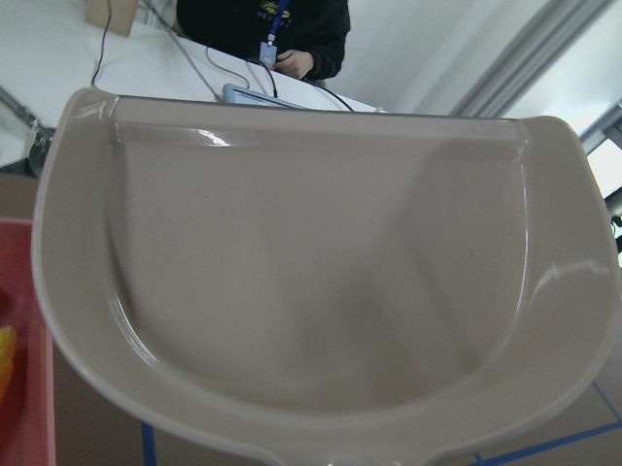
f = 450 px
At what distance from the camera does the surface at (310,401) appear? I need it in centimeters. Estimated at 20.4 centimeters.
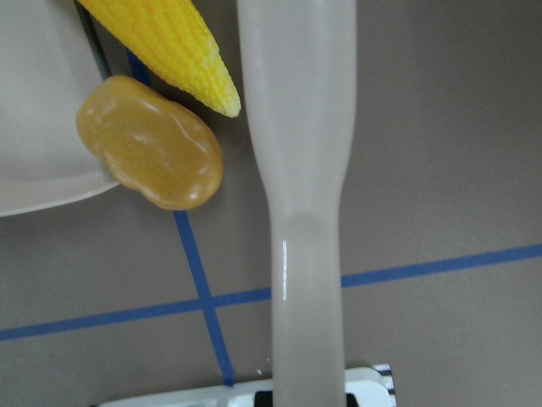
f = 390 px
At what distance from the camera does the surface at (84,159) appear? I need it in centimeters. Estimated at 27.4 centimeters.
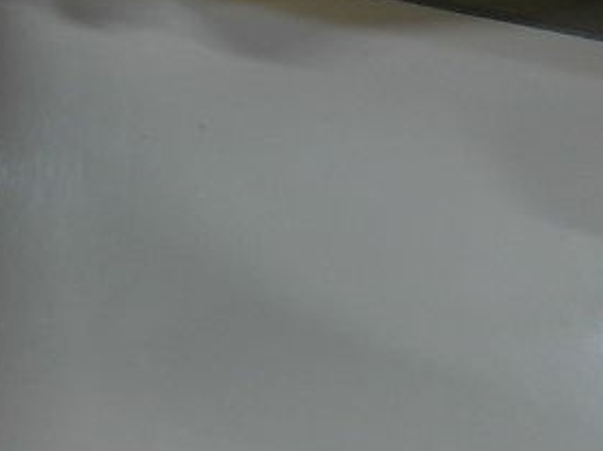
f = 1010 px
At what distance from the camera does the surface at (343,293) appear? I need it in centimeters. Estimated at 21.8 centimeters.
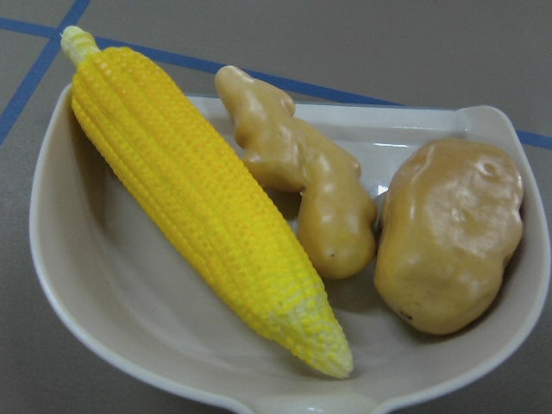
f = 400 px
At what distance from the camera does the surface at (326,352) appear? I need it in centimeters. Estimated at 16.0 centimeters.
